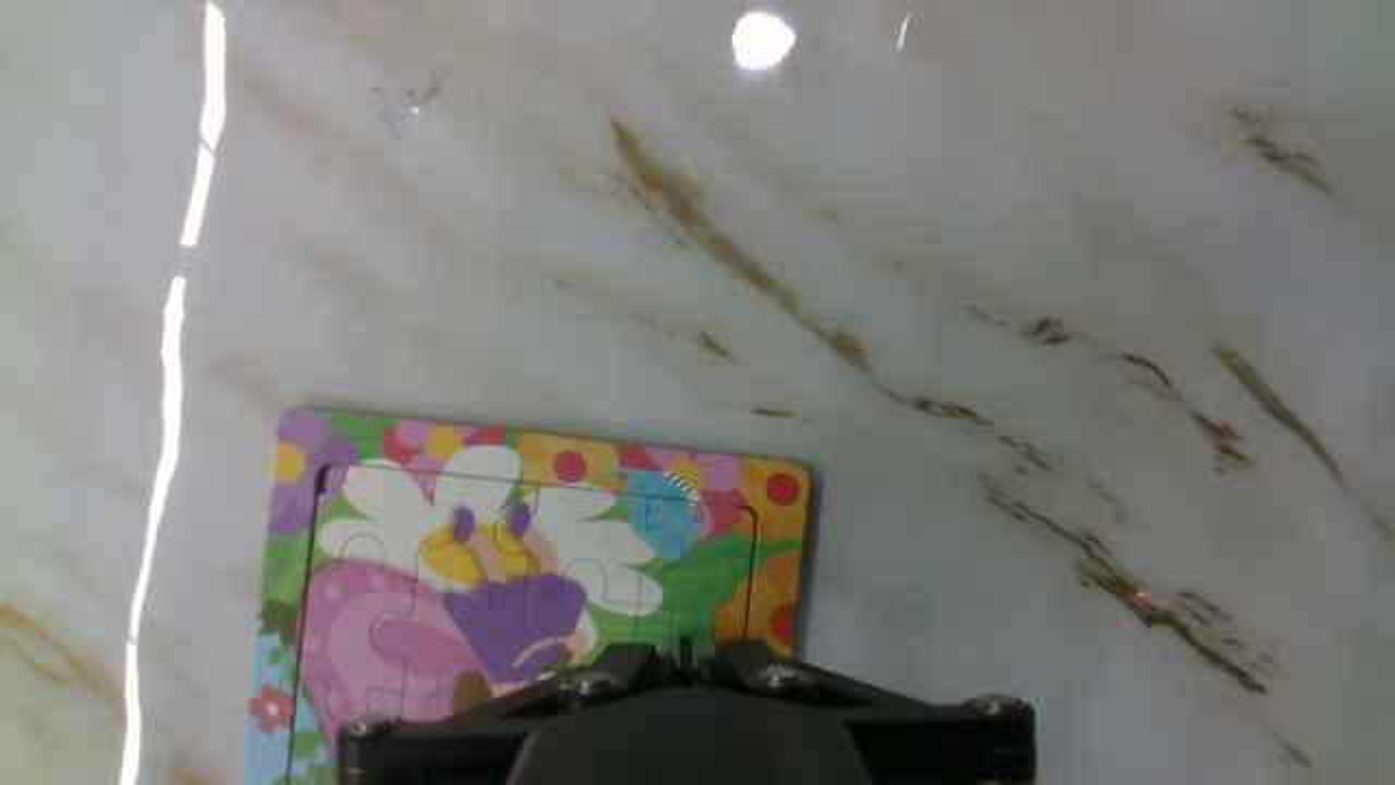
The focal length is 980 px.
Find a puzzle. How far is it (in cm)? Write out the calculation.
Location: (487, 548)
Edge pixels: (262, 595), (789, 648)
Span in pixels = sqrt((789 - 262)^2 + (648 - 595)^2) = 530 px
Physical span ≈ 14.7 cm
Depth = focal length * physical span / span in pixels = 980 * 14.7 / 530 = 27.2 cm
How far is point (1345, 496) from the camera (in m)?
0.260
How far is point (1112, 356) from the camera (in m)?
0.264
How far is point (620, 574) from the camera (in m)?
0.267
